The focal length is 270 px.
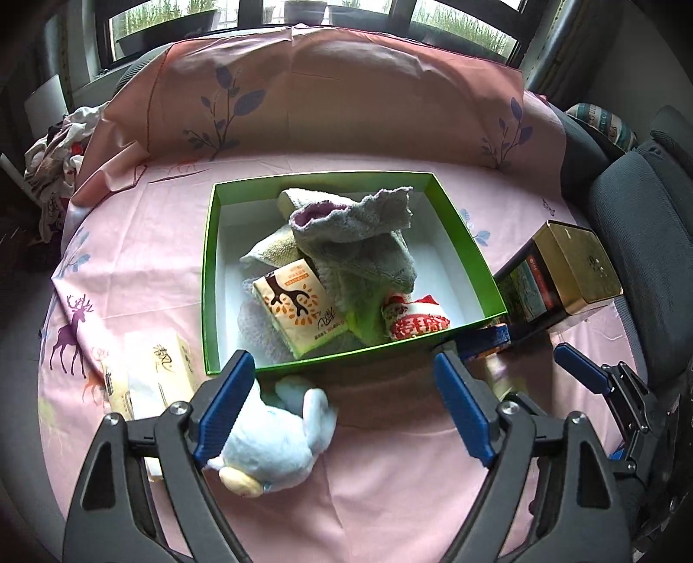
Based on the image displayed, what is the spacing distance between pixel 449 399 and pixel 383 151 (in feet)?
1.484

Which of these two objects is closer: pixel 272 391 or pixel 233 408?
pixel 233 408

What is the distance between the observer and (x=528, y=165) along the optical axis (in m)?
0.495

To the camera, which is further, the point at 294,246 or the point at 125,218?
the point at 125,218

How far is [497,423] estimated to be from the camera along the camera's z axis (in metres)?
0.065

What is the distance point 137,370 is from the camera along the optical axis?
0.154 meters

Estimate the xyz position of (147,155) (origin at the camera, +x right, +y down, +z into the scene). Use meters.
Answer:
(-0.377, -0.240, 0.350)

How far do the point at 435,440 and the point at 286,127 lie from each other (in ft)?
1.665

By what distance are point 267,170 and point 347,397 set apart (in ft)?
1.084

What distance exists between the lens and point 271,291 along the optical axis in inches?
8.20

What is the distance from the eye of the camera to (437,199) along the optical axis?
12.27 inches

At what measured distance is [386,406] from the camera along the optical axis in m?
0.233

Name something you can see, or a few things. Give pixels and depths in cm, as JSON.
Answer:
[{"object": "pink cloth", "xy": [390, 497], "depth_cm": 18.4}, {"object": "pale blue plush toy", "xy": [276, 433], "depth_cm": 13.4}, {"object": "red-and-white sock", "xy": [416, 318], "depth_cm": 23.1}, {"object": "tissue pack", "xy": [299, 304], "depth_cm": 21.0}, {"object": "green box", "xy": [468, 255], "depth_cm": 27.3}]

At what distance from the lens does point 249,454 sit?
12.0 cm

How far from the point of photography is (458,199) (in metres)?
0.403

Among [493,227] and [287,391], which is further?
[493,227]

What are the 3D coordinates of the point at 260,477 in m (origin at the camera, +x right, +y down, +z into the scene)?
(-0.051, 0.113, 0.119)

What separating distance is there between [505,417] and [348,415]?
7.19 inches
